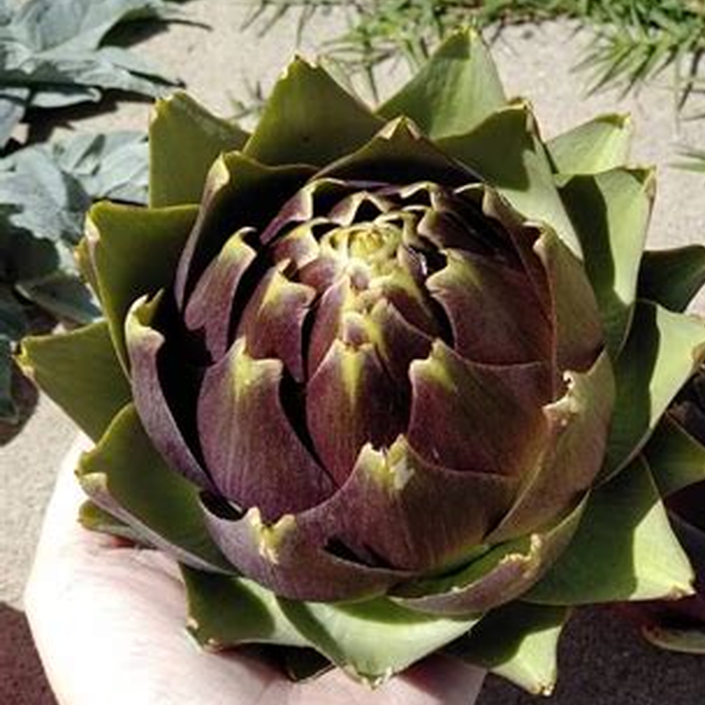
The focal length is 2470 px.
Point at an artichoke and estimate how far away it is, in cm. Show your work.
Pixel: (383, 374)
Edge pixels: (86, 277), (685, 467)
Size in the image = √((685 − 86)² + (467 − 277)²) = 628 px
Real size ≈ 12.8 cm
Depth = focal length × real size ÷ size in the image = 2470 × 12.8 ÷ 628 = 50.3 cm
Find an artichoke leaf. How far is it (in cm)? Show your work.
Pixel: (372, 634)
Edge pixels: (286, 618), (467, 631)
Size in the image = √((467 − 286)² + (631 − 618)²) = 181 px
Real size ≈ 3.7 cm
Depth = focal length × real size ÷ size in the image = 2470 × 3.7 ÷ 181 = 50.5 cm
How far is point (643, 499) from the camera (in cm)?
51.4
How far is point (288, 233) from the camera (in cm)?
50.7
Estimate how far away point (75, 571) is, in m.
0.556
